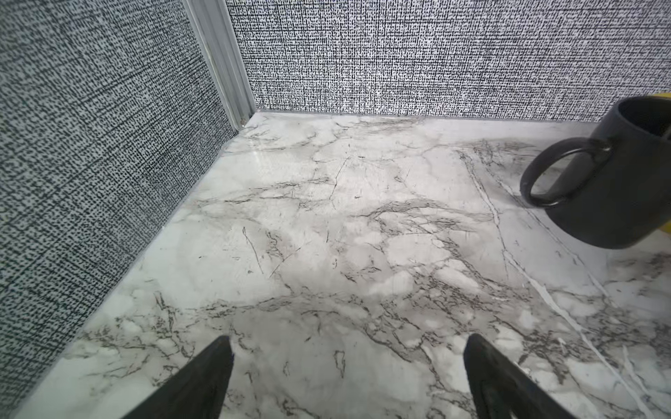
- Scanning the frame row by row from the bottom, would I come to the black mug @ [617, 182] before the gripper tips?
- No.
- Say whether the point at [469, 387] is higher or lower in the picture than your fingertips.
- The point at [469, 387] is lower in the picture.
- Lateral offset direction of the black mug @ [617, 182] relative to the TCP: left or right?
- Hmm, right.
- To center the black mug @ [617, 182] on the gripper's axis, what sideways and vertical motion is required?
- Move 21.0 cm right and 2.8 cm up.
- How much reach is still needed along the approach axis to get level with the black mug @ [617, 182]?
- It's 10.8 cm.
